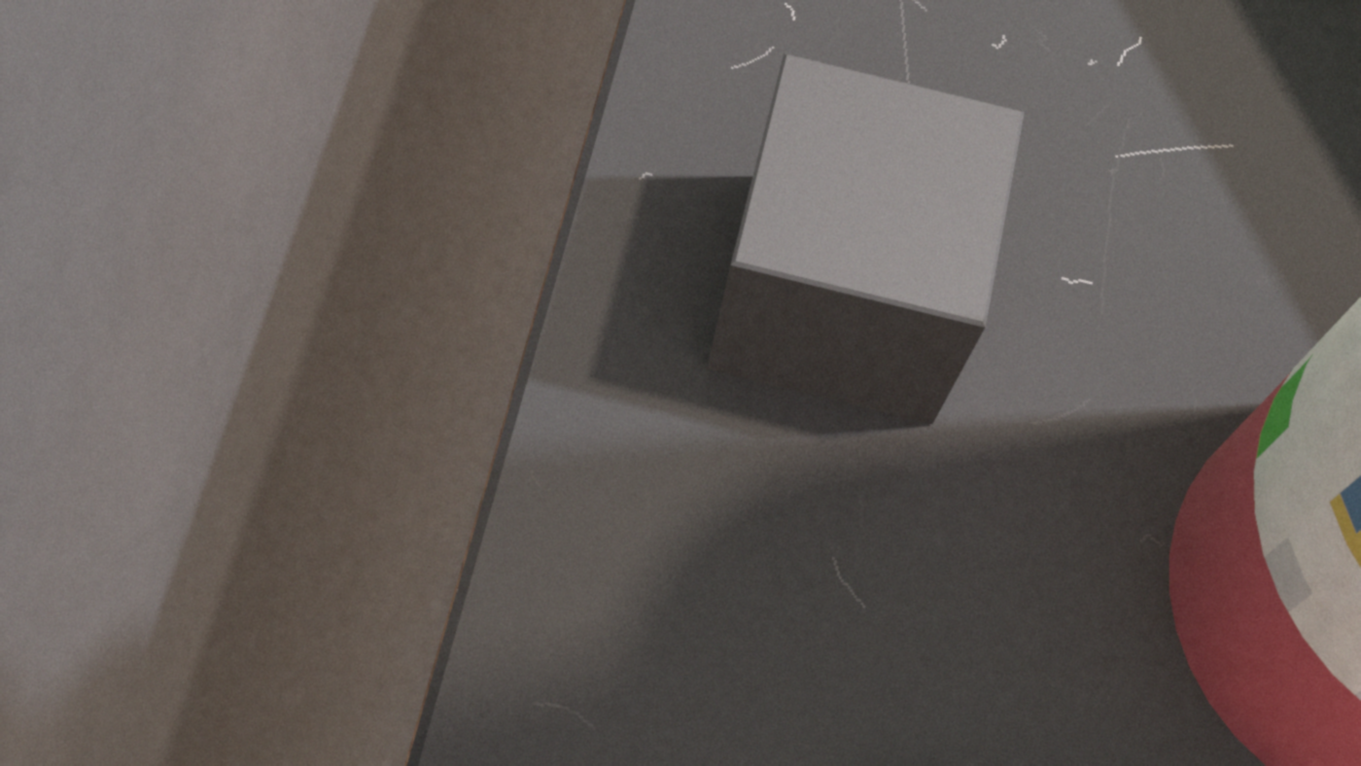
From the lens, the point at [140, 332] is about 13 inches away.
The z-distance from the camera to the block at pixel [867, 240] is 11 inches.
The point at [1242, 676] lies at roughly 11 inches from the camera.
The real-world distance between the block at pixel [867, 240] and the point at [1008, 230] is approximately 2 inches.
